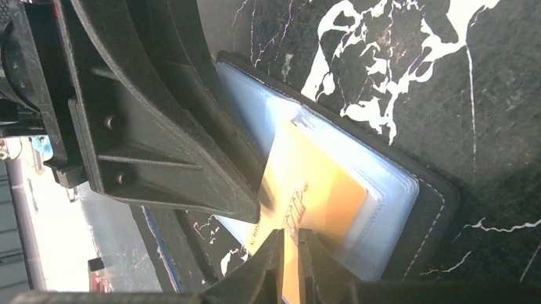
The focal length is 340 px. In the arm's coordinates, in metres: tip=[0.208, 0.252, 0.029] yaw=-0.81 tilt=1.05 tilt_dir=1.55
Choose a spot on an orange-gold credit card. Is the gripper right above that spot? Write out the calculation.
Orange-gold credit card: pixel (312, 197)
Where the gripper would land: (297, 232)
Gap right in the picture ≈ 0.006 m
Gap up in the picture ≈ 0.016 m
Picture right, in the arm's axes = (cos(yaw), sin(yaw)) = (cos(-0.81), sin(-0.81)) = (0.689, -0.724)
Picture up, in the arm's axes = (-sin(yaw), cos(yaw)) = (0.724, 0.689)
Move = gap right × picture right + gap up × picture up = 0.006 × (0.689, -0.724) + 0.016 × (0.724, 0.689) = (0.016, 0.007) m
Target = tip + move = (0.208, 0.252) + (0.016, 0.007) = (0.224, 0.259) m
Length of the move = √(0.016² + 0.007²) = 0.017 m
Lined up (within 0.02 m)? 0.017 < 0.02, so yes
